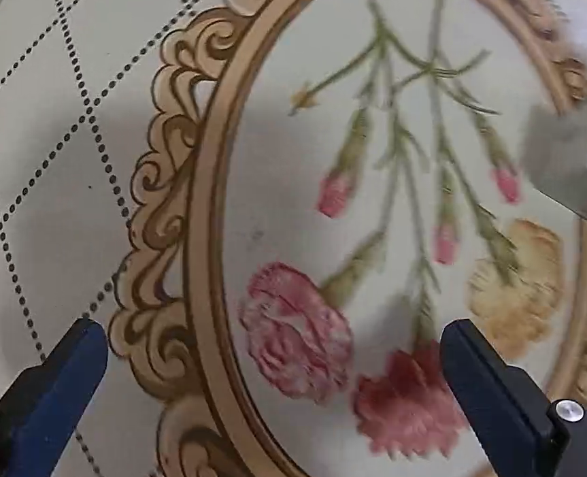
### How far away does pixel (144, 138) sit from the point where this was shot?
141 millimetres

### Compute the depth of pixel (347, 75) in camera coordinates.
140 millimetres

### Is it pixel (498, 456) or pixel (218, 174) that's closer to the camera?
pixel (498, 456)

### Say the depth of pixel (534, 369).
125 millimetres

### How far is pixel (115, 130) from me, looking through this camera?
141 millimetres

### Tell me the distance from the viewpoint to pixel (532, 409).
72 millimetres

